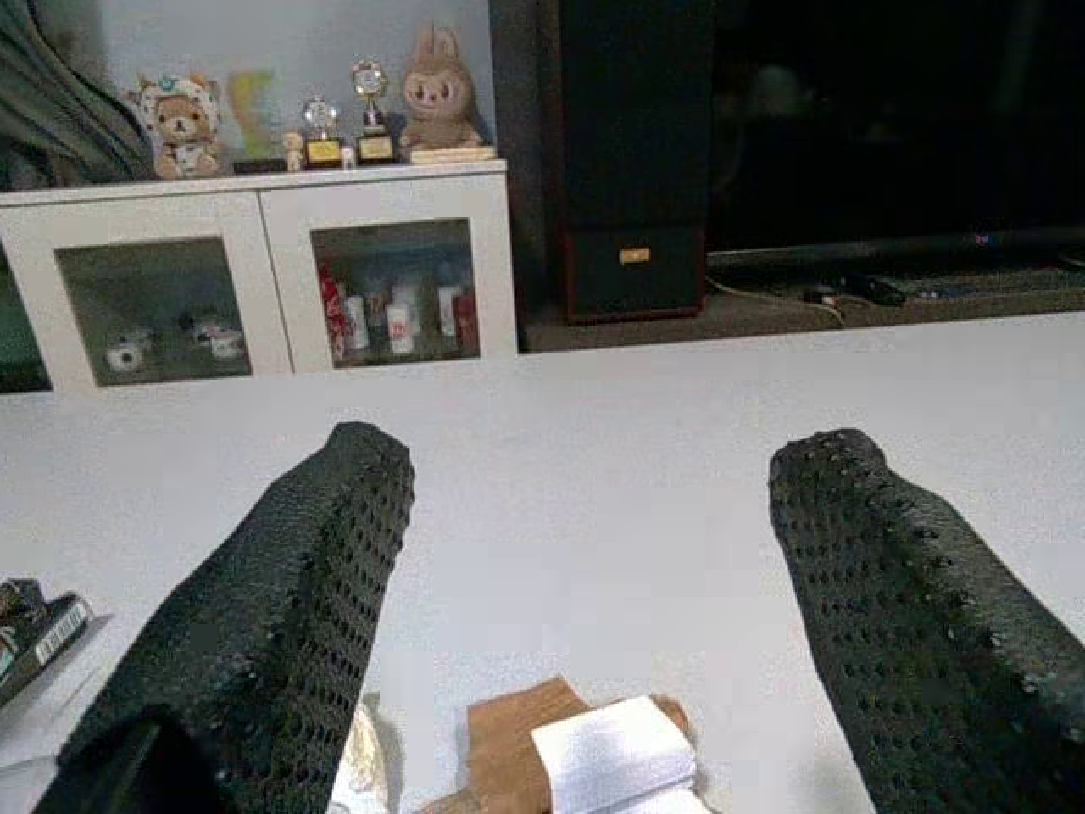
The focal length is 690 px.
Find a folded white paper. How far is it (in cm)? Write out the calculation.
Pixel: (585, 765)
Edges: (548, 774), (693, 749)
Apparent size = sqrt((693 - 548)^2 + (774 - 749)^2) = 147 px
Physical size: about 4.6 cm
Depth = focal length * physical size / apparent size = 690 * 4.6 / 147 = 21.6 cm
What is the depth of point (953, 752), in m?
0.06
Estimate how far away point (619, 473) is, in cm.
44.5
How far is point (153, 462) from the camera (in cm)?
50.9
